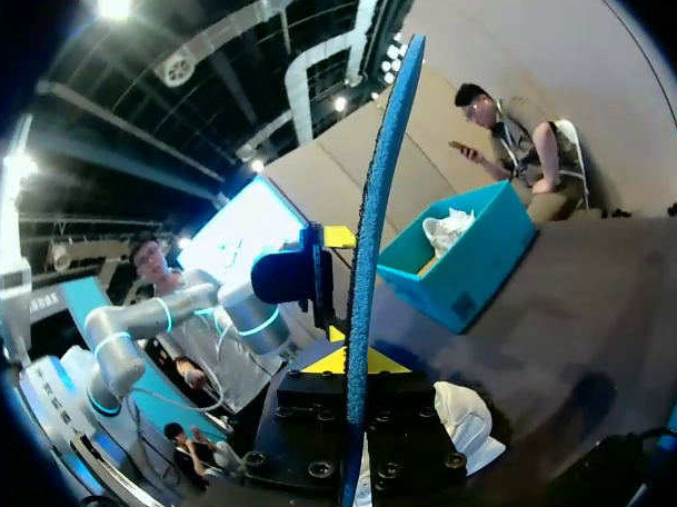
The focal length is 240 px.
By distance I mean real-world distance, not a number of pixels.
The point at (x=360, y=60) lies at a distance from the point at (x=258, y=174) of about 4.78 meters.
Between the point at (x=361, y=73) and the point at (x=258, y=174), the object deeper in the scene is the point at (x=361, y=73).
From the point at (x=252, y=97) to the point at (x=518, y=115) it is 4.94 meters.
